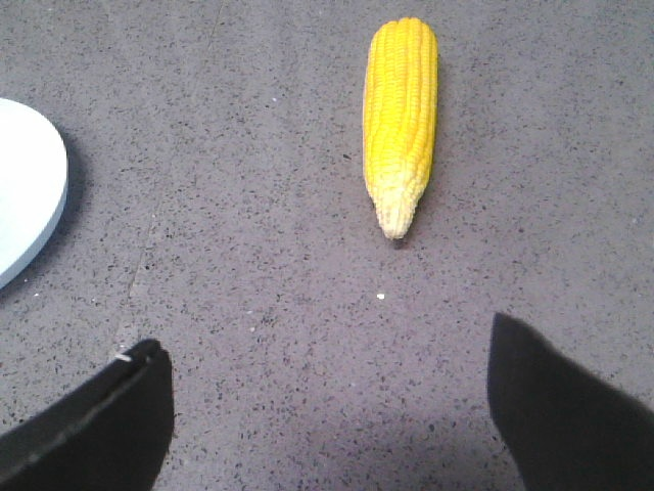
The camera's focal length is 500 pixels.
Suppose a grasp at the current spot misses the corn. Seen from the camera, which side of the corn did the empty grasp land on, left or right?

left

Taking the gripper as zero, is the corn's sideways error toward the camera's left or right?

right

